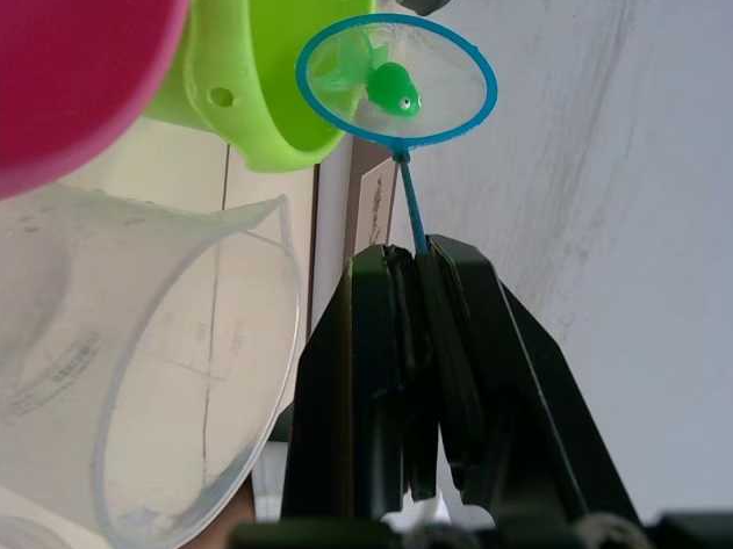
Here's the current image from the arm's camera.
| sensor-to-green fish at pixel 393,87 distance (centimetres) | 17.2 |
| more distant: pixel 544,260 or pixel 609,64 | pixel 544,260 |
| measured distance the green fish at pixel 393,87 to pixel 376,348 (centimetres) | 13.7 |
